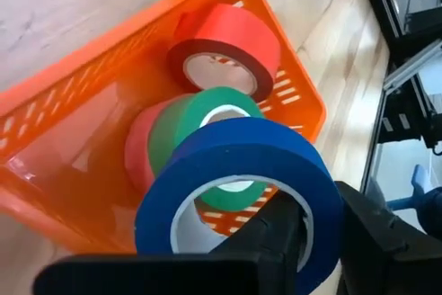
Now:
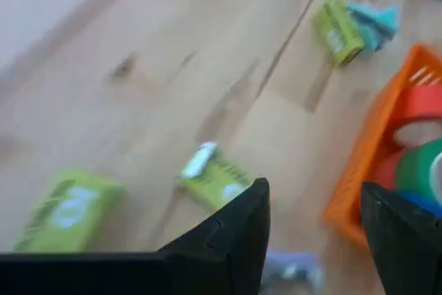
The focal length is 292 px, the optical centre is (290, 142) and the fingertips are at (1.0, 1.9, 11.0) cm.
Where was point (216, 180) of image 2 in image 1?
out of view
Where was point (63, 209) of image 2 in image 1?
out of view
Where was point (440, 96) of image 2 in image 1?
[251, 30]
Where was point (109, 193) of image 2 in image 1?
out of view
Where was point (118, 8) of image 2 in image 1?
out of view
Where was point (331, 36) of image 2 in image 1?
out of view
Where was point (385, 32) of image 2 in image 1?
out of view
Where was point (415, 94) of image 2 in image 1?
[218, 12]
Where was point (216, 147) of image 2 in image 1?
out of view
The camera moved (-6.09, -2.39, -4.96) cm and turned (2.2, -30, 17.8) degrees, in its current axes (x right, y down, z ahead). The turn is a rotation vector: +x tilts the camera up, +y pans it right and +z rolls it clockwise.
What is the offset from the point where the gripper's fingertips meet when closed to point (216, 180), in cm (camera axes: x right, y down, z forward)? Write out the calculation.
Match in image 1: out of view, so can't triangulate
Depth: about 17.5 cm
Right of the camera = (x - centre x) * depth / focal length = (216 - 290) * 17.5 / 292 = -4.4 cm
Down from the camera = (y - centre y) * depth / focal length = (180 - 142) * 17.5 / 292 = 2.3 cm
Offset = (right, down, depth) - fingertips = (-4.4, 2.3, 17.5) - (1.0, 1.9, 11.0) = (-5.4, 0.4, 6.5) cm
Between the fingers? no
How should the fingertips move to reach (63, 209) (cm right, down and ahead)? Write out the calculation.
Match in image 1: out of view, so can't triangulate
Depth: about 14.3 cm
Right of the camera: about -11.3 cm
Down from the camera: about 3.4 cm
Offset = (right, down, depth) - fingertips = (-11.3, 3.4, 14.3) - (1.0, 1.9, 11.0) = (-12.3, 1.5, 3.3) cm
Between the fingers? no
